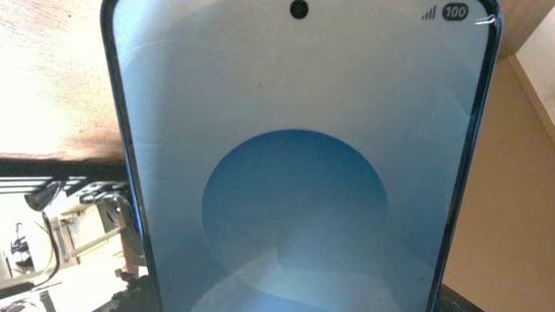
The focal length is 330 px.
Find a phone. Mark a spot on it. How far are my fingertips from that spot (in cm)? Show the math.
Where the fingertips would meet: at (295, 299), depth: about 9.5 cm
Phone: at (300, 102), depth: about 6.6 cm
Forward = object depth - fingertip depth = 6.6 - 9.5 = -2.9 cm
Right of the fingertips: about 0.1 cm
Down from the fingertips: about -5.0 cm
Total distance = sqrt(forward^2 + right^2 + down^2) = sqrt((-2.9)^2 + 0.1^2 + (-5.0)^2) = 5.8 cm
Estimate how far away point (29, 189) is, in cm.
42.5
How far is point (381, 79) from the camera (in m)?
0.064
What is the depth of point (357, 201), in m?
0.074
